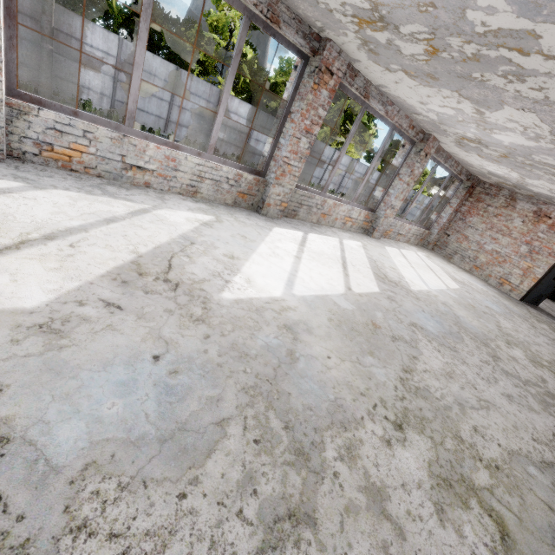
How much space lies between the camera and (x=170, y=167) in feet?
15.1

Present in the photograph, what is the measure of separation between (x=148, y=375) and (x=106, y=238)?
1.79 meters

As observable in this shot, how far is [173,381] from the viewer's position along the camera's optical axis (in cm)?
177

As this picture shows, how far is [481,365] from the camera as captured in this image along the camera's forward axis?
12.8 feet

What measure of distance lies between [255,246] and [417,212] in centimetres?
3877

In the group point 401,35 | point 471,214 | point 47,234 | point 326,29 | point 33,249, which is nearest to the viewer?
point 33,249

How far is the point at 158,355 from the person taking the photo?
189 cm

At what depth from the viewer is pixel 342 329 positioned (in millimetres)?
3182

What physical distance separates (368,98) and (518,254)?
851 cm

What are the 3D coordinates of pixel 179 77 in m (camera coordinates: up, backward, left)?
(11.63, -16.14, 5.72)

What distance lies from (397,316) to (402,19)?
3720 mm

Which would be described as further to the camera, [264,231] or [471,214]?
[471,214]

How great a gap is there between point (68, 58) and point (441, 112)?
666 inches

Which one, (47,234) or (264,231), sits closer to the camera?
(47,234)

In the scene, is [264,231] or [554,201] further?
[554,201]

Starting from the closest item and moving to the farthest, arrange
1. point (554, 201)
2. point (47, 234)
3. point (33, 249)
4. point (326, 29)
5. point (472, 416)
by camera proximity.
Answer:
point (33, 249), point (47, 234), point (472, 416), point (326, 29), point (554, 201)

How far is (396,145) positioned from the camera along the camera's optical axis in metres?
35.8

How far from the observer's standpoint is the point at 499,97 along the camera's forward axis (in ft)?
13.0

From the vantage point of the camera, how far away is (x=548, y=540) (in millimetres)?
1882

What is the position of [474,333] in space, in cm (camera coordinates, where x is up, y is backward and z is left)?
(-100, -495, -352)

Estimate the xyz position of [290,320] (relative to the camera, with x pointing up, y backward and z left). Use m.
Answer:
(-0.45, -2.92, -0.13)

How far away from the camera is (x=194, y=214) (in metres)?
4.42

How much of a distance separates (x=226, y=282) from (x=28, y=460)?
6.81 ft
